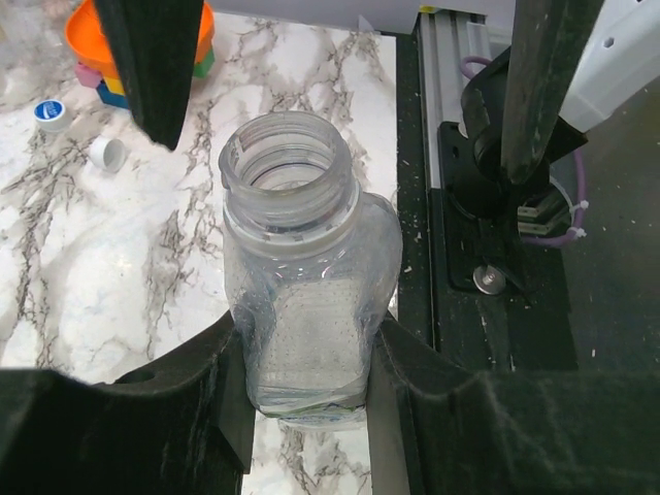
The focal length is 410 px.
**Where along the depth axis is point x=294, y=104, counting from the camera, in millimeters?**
Looks like 448 millimeters.

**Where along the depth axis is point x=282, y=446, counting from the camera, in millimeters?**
Looks like 294 millimeters.

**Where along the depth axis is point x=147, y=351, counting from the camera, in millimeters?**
Looks like 314 millimeters.

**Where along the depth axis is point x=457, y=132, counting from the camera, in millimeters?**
Looks like 443 millimeters.

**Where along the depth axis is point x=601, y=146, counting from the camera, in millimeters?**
Looks like 467 millimeters.

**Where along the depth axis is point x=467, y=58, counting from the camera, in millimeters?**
Looks like 502 millimeters.

